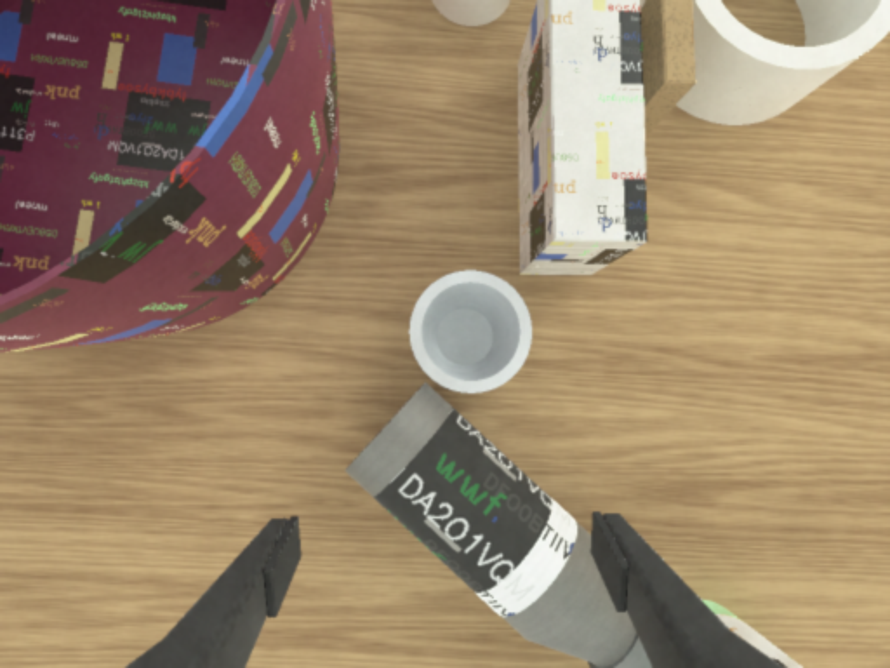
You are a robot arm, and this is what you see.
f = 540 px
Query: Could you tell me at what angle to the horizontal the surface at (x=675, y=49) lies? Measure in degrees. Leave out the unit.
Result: 1
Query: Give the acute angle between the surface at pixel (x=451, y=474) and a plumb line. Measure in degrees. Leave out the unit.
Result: 76
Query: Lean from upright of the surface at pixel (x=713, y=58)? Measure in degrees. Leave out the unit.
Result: 0
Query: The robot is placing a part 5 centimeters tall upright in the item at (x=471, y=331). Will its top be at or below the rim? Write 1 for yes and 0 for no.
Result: 0
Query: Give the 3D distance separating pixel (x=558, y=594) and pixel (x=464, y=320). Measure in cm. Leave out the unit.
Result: 11
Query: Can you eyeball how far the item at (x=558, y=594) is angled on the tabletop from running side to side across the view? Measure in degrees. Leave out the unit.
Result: 43
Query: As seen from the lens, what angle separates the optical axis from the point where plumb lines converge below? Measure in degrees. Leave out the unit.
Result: 5
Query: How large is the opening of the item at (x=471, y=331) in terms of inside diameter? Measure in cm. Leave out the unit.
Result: 4
